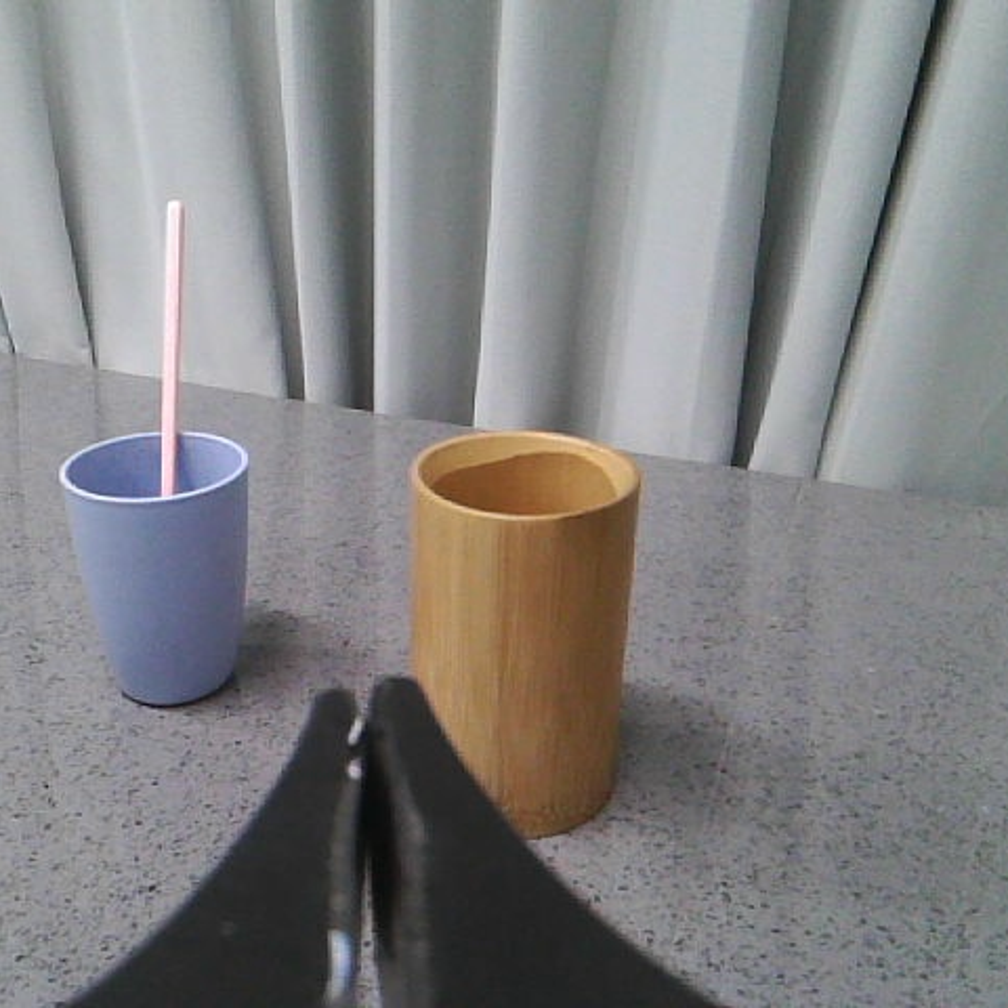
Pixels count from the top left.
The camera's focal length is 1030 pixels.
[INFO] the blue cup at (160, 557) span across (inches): 2.7
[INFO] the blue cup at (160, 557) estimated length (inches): 4.7
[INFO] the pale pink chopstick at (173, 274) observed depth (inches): 18.4
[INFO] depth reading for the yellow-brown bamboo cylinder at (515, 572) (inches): 13.1
